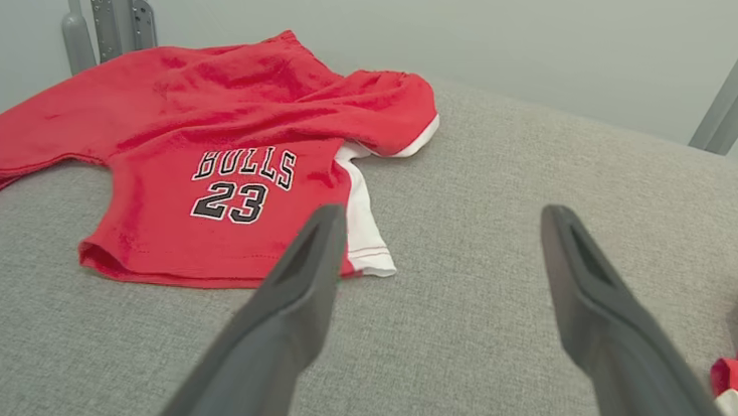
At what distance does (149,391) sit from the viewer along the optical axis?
22.5 centimetres

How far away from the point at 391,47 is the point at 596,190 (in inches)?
21.09

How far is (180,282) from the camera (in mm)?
263

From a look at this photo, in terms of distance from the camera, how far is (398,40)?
0.802 metres

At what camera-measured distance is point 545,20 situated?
28.28 inches

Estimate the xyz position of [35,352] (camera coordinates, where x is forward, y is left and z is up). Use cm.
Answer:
(23.5, 14.9, -6.4)

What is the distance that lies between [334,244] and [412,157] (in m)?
0.275

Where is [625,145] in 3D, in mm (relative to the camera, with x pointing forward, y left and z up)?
(445, -247, 61)

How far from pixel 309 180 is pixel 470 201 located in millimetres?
109

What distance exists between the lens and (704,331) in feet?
0.875

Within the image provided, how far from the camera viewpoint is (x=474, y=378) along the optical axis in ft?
0.778

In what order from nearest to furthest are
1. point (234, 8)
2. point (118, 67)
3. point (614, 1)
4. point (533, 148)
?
point (533, 148) → point (118, 67) → point (614, 1) → point (234, 8)

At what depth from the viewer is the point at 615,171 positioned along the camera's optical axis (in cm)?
39.0

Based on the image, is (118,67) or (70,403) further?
(118,67)

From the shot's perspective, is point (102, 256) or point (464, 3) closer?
point (102, 256)

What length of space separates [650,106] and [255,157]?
68.8 centimetres

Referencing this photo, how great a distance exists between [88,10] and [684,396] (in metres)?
0.962

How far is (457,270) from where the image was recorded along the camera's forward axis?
0.284 metres

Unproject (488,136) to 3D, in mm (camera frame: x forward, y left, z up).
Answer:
(409, -102, 62)

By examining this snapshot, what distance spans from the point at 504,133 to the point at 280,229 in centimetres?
22.8

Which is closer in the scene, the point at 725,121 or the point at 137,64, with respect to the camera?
the point at 137,64

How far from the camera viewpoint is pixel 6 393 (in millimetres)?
221

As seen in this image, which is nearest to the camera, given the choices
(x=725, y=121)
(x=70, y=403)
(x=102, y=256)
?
(x=70, y=403)
